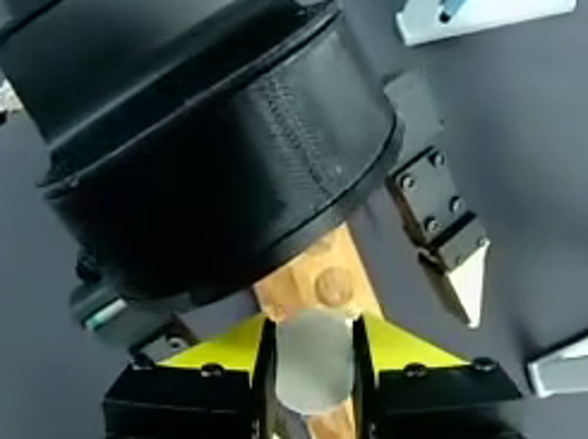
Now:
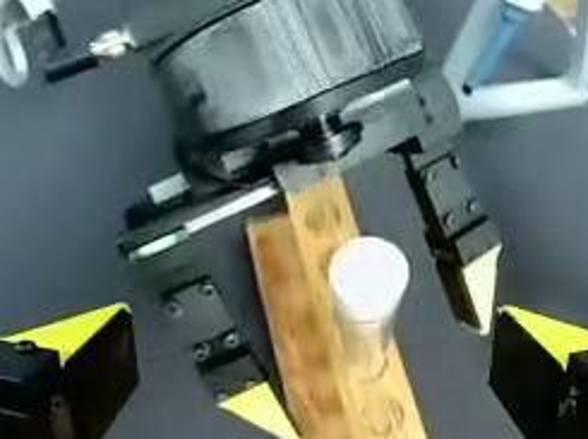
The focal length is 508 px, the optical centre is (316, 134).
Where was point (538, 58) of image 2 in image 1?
out of view
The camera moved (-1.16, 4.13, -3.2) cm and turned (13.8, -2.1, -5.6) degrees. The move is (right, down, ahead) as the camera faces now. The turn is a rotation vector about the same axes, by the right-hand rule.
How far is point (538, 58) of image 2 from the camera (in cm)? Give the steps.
Same point in image 1: out of view, so can't triangulate
Estimated depth ≈ 48.1 cm
